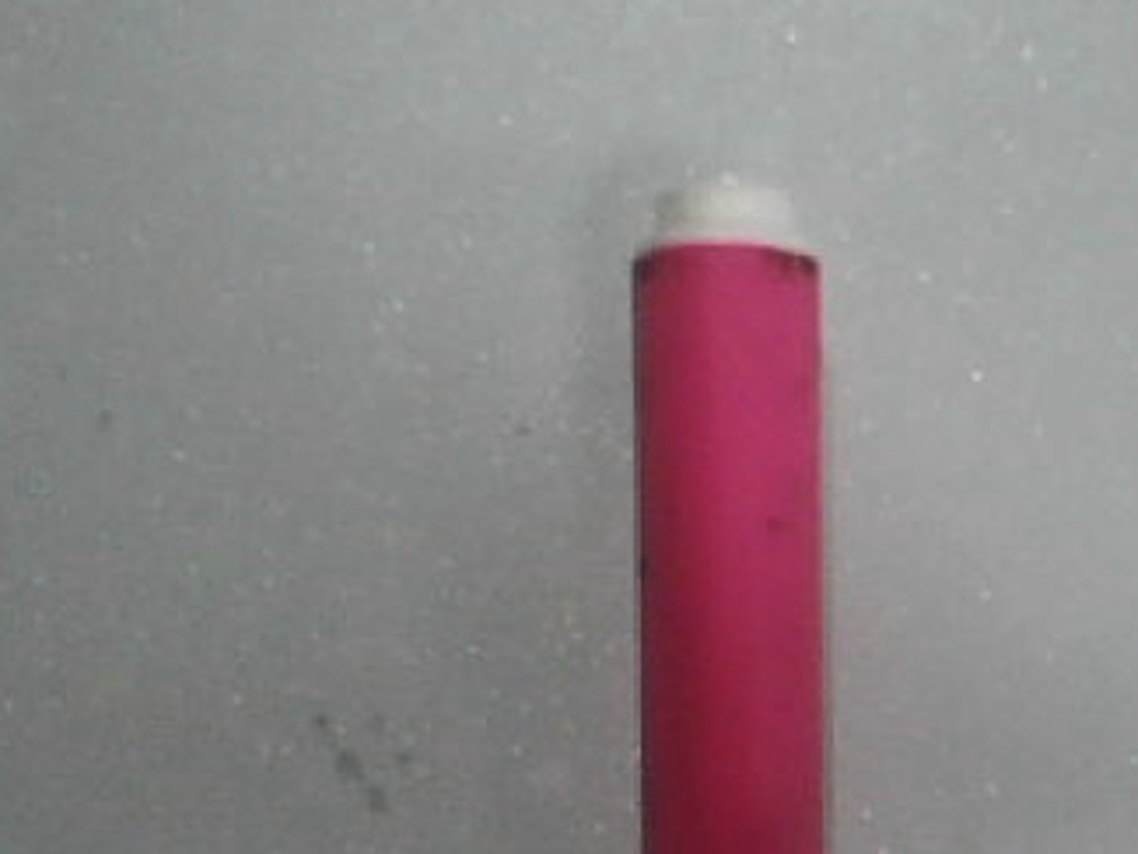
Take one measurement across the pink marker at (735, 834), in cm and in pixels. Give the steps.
Actual size: about 1.5 cm
Edges: (646, 836), (821, 833)
Size in the image = sqrt((821 - 646)^2 + (836 - 833)^2) = 175 px
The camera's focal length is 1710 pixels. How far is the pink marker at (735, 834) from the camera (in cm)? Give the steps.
Depth = focal length * actual size / size in the image = 1710 * 1.5 / 175 = 14.7 cm
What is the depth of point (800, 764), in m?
0.142
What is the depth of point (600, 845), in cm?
15.7
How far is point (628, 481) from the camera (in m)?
0.155
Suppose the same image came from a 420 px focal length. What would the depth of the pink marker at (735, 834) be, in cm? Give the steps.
Depth = focal length * actual size / size in the image = 420 * 1.5 / 175 = 3.6 cm
